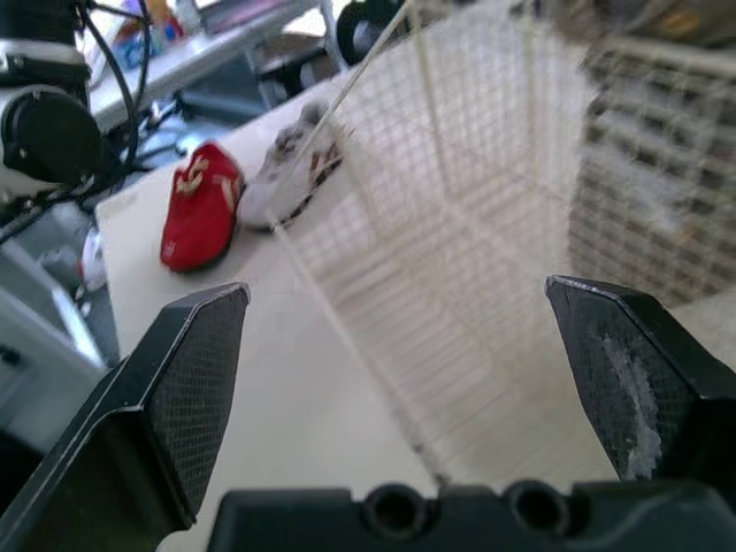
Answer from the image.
1. So how far away from us is pixel (192, 355) in this picture in cm? Leave out the unit.
7.2
2. Guess how far pixel (639, 321) is from the lens. Answer in cm. Leave out the unit.
6.9
3. What's the camera depth reading for pixel (451, 431) in cm? Leave out the unit.
27.2
4. From pixel (514, 458), how far is pixel (659, 90) in cm? Leave out the unit.
19.4
5. In the actual world, pixel (451, 431) is how far from pixel (581, 20) in cm? Leave out the unit.
21.9
6. Pixel (514, 458) or pixel (659, 90): which one is nearer the camera?
pixel (659, 90)
7. What is the distance between the camera and pixel (581, 20) in cm? Leave out the unit.
15.9
8. Looking at this photo, what's the depth of pixel (707, 146) in cm? Leave out the unit.
15.7
